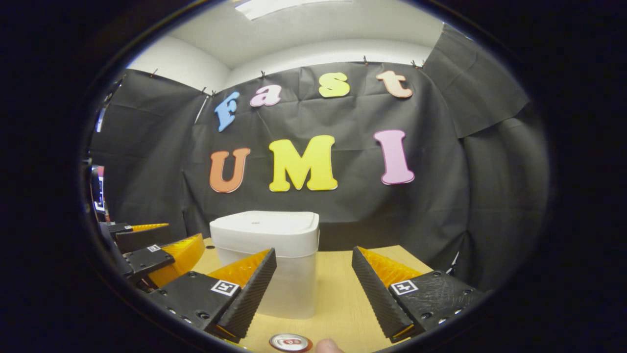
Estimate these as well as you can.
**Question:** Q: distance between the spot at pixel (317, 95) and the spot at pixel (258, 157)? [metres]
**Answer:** Approximately 0.541 m.

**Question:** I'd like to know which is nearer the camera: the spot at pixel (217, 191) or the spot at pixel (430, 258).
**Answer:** The spot at pixel (430, 258) is nearer the lens.

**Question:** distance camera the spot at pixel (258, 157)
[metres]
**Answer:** Looks like 0.828 m.

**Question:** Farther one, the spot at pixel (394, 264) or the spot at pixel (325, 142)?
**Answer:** The spot at pixel (325, 142) is the more distant one.

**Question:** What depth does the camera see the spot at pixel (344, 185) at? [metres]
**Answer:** It's about 0.721 m away.

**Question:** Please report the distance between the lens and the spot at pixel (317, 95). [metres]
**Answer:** The depth is 0.804 m.

